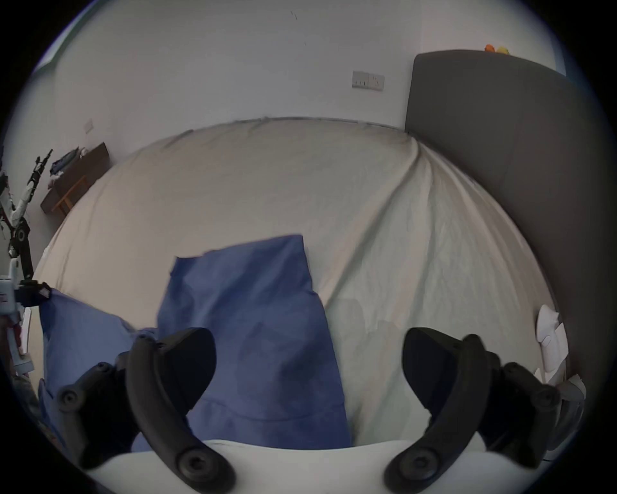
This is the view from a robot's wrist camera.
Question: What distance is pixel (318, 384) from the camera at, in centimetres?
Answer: 12.8cm.

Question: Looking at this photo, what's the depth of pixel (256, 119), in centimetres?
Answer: Around 84.5cm.

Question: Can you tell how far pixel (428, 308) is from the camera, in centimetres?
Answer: 17.4cm or so.

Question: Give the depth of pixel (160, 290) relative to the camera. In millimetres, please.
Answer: Maybe 185mm.

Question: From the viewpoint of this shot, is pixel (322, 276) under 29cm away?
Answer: yes

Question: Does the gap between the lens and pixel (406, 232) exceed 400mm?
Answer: no

